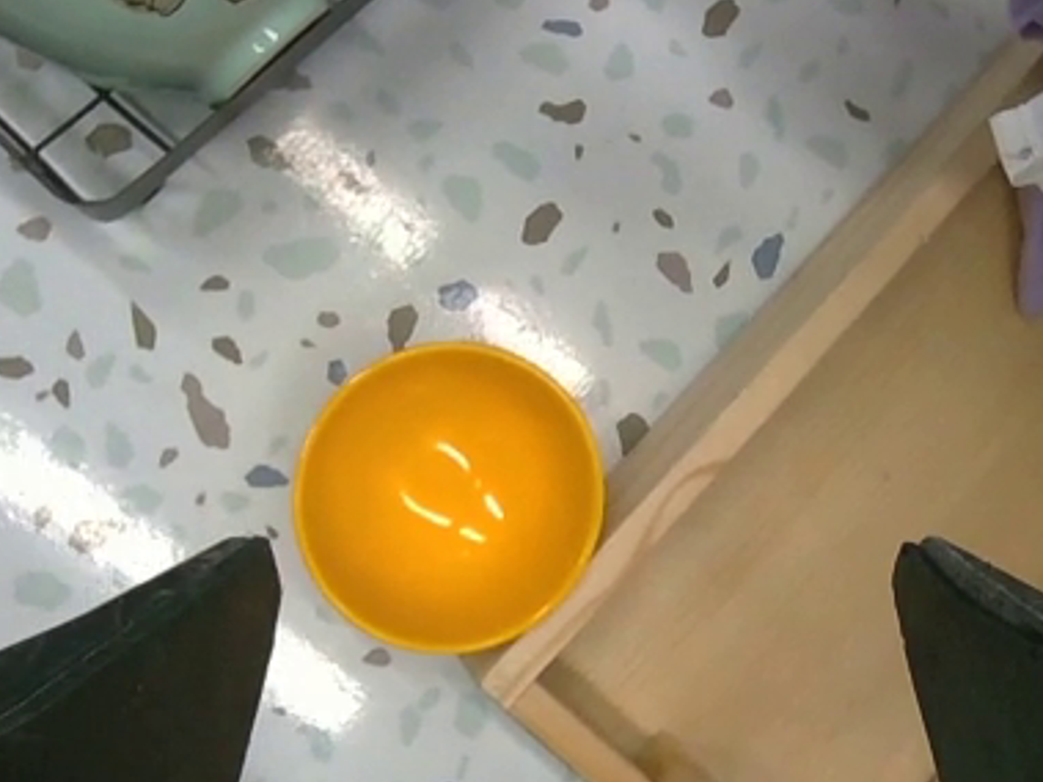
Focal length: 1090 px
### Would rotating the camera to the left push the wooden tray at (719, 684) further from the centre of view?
yes

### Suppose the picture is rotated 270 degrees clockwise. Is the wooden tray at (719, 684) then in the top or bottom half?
top

